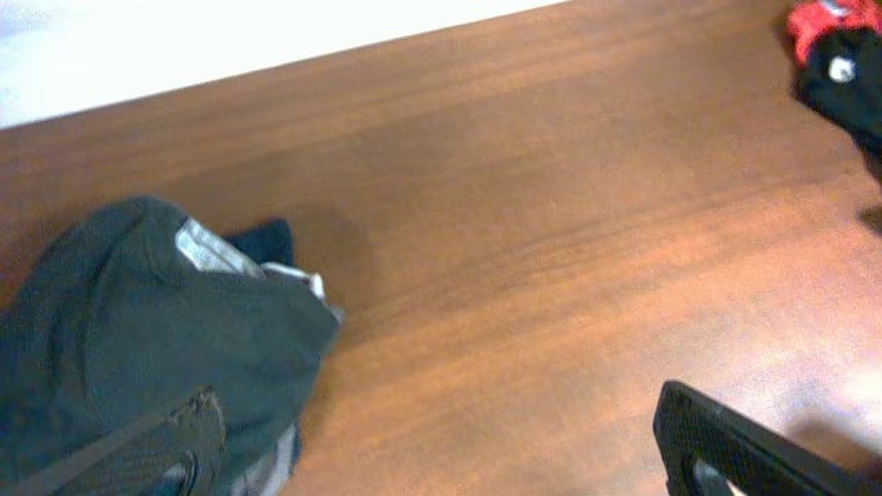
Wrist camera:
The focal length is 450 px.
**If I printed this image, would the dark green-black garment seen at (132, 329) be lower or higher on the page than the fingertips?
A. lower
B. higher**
B

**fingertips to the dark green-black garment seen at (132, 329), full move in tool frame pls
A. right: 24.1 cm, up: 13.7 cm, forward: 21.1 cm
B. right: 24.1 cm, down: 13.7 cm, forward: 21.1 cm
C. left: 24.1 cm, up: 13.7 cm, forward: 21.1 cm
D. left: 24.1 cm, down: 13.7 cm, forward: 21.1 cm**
D

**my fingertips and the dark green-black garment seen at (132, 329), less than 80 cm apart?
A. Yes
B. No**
A

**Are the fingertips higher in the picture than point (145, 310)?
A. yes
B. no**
B

